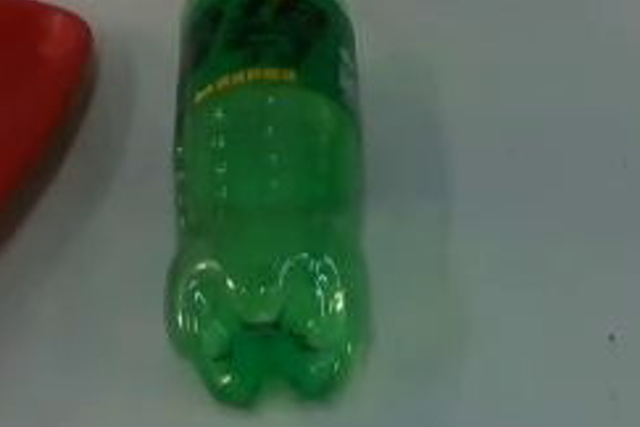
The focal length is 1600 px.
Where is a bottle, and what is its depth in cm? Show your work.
Pixel: (267, 151)
Opposite edges: (175, 146), (359, 146)
Apparent size = 359 - 175 = 184 px
Physical size: about 6.0 cm
Depth = focal length * physical size / apparent size = 1600 * 6.0 / 184 = 52.2 cm
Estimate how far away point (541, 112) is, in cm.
61.1
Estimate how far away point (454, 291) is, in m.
0.55
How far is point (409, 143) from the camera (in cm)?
59.9
